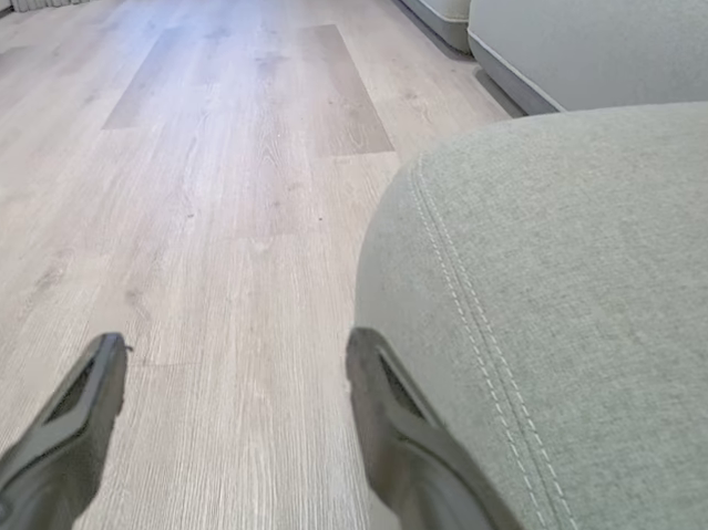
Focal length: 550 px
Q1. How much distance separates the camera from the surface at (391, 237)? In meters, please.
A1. Somewhere near 0.361 meters.

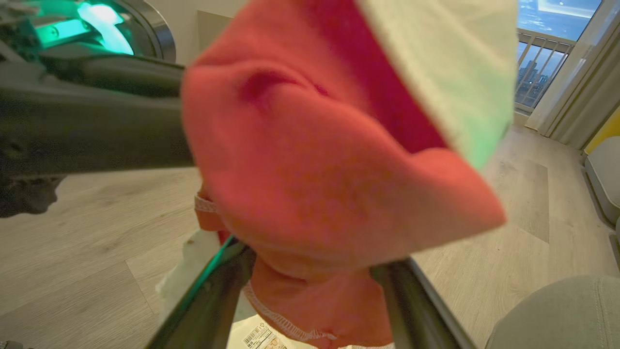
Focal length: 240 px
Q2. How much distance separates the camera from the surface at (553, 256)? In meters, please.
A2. Somewhere near 0.882 meters.

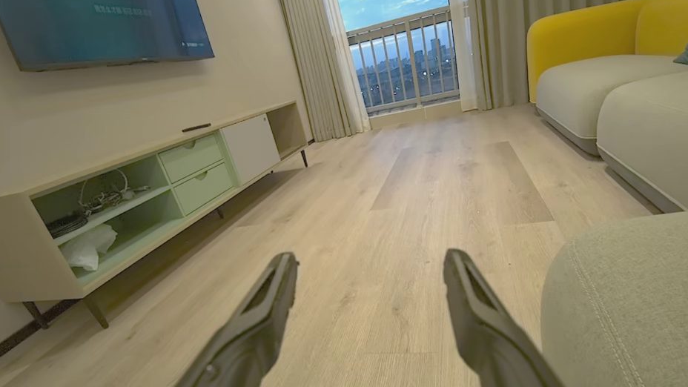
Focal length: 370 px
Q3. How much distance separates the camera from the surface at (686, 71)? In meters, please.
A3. Somewhere near 1.264 meters.

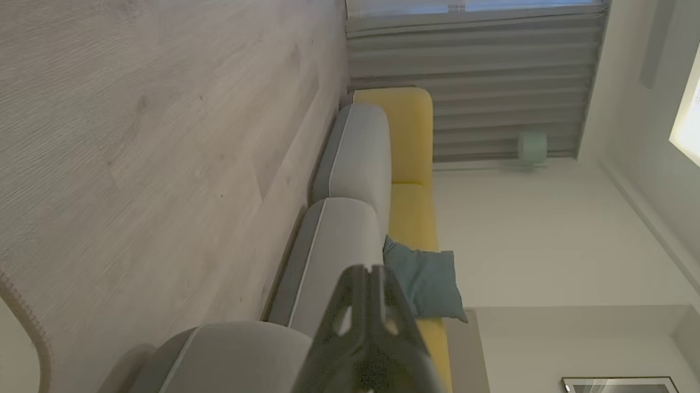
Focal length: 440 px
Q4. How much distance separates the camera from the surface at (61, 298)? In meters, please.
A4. Somewhere near 0.626 meters.

